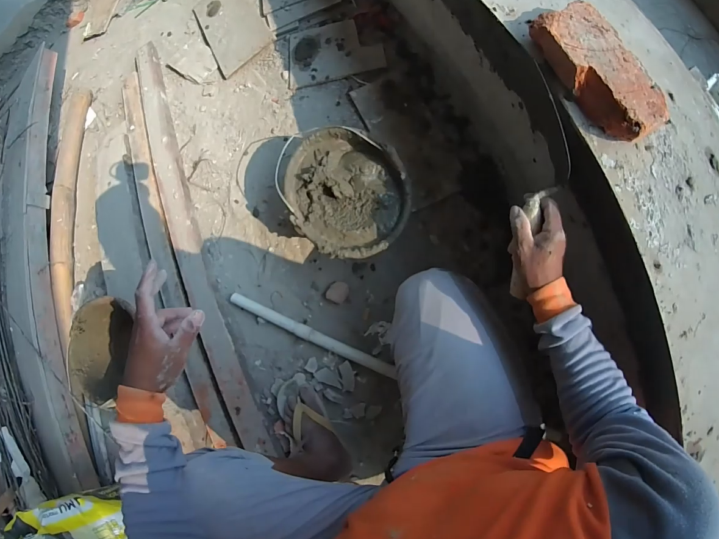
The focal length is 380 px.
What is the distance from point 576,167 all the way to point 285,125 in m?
0.70

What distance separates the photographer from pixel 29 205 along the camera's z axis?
82.6 cm

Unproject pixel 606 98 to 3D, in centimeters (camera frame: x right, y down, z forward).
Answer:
(29.0, -18.3, 32.6)

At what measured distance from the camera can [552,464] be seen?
1.377ft

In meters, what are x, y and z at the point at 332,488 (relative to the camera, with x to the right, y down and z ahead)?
(-0.029, 0.311, 0.466)

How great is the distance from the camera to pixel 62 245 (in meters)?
0.91

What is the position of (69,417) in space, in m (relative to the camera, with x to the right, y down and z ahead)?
(-0.816, 0.458, 0.783)

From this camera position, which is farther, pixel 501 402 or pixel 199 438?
pixel 199 438

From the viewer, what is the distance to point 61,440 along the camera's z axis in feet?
2.40

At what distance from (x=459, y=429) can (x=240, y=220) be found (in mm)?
682

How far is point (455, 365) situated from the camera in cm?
49.9

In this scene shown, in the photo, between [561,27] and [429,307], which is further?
[429,307]

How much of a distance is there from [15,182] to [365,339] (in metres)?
1.28

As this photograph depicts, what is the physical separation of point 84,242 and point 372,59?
1.05 meters

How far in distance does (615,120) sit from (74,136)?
4.810ft

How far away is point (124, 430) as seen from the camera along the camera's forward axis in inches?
12.30

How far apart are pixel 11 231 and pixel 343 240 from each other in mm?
1178

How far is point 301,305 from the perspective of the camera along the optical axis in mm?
836

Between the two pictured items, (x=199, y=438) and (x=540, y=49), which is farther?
(x=199, y=438)

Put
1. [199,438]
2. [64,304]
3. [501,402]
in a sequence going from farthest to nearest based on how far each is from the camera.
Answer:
1. [64,304]
2. [199,438]
3. [501,402]

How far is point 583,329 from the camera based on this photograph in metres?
0.40

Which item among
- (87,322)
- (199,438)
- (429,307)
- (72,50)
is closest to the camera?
(429,307)

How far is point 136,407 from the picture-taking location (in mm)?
326
